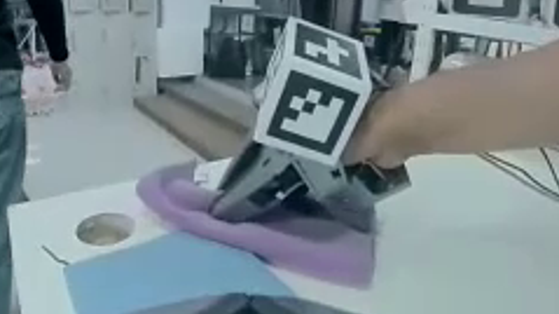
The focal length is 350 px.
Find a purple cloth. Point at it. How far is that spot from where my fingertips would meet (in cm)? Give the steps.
Where the fingertips would meet: pixel (270, 293), depth ≈ 11.0 cm
Purple cloth: pixel (309, 247), depth ≈ 31.1 cm
Ahead = object depth − fingertip depth = 31.1 − 11.0 = 20.1 cm
Right of the fingertips ≈ 5.0 cm
Down from the fingertips ≈ 5.3 cm
Distance = √(ahead² + right² + down²) = √(20.1² + 5.0² + 5.3²) = 21.4 cm
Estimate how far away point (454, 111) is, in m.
0.232
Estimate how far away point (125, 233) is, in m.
0.331
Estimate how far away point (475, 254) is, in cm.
32.8
